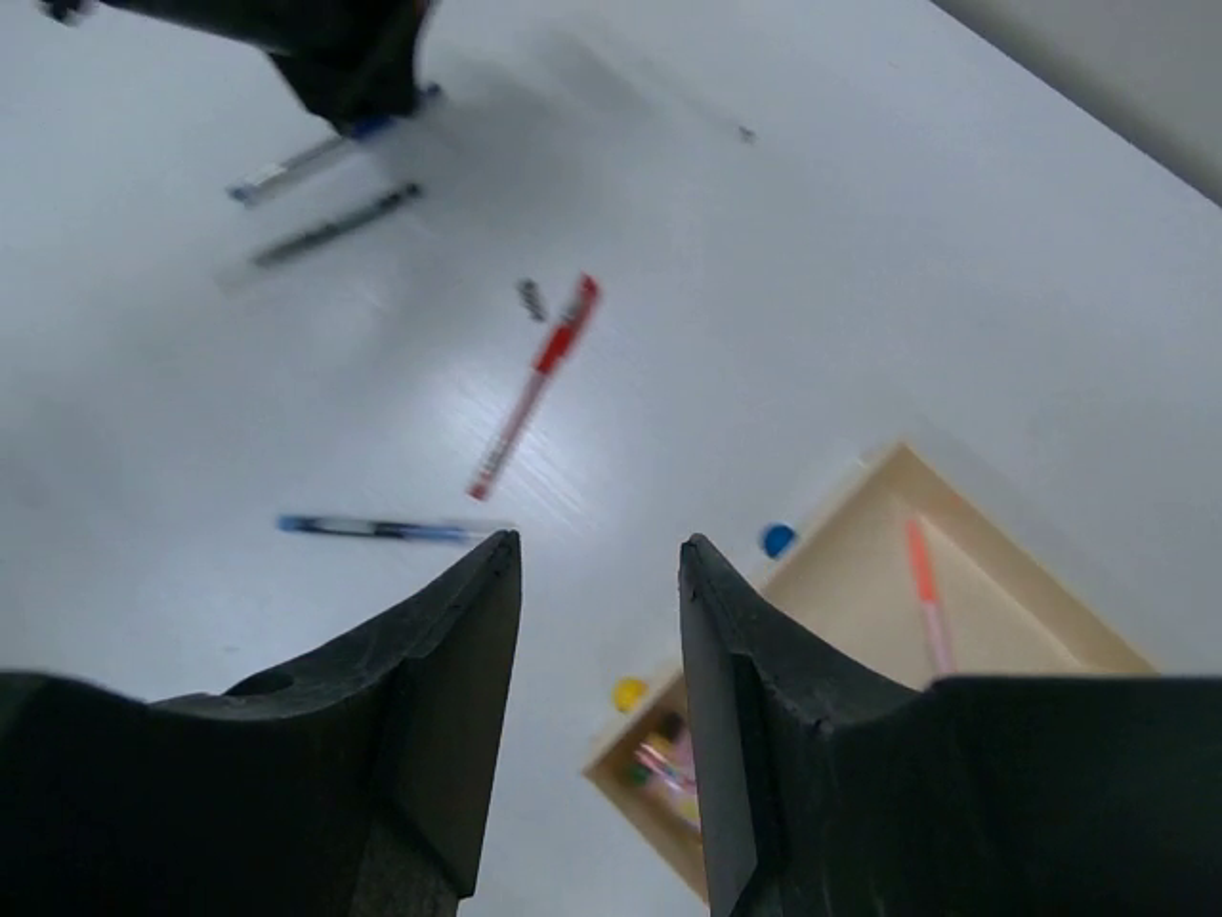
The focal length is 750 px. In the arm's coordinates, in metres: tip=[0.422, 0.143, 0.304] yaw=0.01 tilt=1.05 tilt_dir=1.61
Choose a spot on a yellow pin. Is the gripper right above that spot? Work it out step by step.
Yellow pin: at (629, 694)
Going straight down, the gripper lands at: (646, 572)
Gap right in the picture: about -0.008 m
Gap up in the picture: about -0.063 m
Picture right, in the arm's axes = (cos(yaw), sin(yaw)) = (cos(0.01), sin(0.01)) = (1.000, 0.010)
Picture up, in the arm's axes = (-sin(yaw), cos(yaw)) = (-0.010, 1.000)
Move = gap right * picture right + gap up * picture up = -0.008 * (1.000, 0.010) + (-0.063) * (-0.010, 1.000) = (-0.007, -0.063) m
Goal = tip + move = (0.422, 0.143) + (-0.007, -0.063) = (0.415, 0.080) m
Length of the move = sqrt((-0.007)^2 + (-0.063)^2) = 0.063 m
Lined up (within 0.02 m)? 0.063 >= 0.02, so no
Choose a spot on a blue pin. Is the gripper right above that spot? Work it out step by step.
Blue pin: at (778, 541)
Going straight down, the gripper lands at: (646, 572)
Gap right in the picture: about 0.069 m
Gap up in the picture: about 0.015 m
Picture right, in the arm's axes = (cos(yaw), sin(yaw)) = (cos(0.01), sin(0.01)) = (1.000, 0.010)
Picture up, in the arm's axes = (-sin(yaw), cos(yaw)) = (-0.010, 1.000)
Move = gap right * picture right + gap up * picture up = 0.069 * (1.000, 0.010) + 0.015 * (-0.010, 1.000) = (0.069, 0.016) m
Goal = tip + move = (0.422, 0.143) + (0.069, 0.016) = (0.491, 0.159) m
Length of the move = sqrt(0.069^2 + 0.016^2) = 0.071 m
Lined up (within 0.02 m)? 0.071 >= 0.02, so no
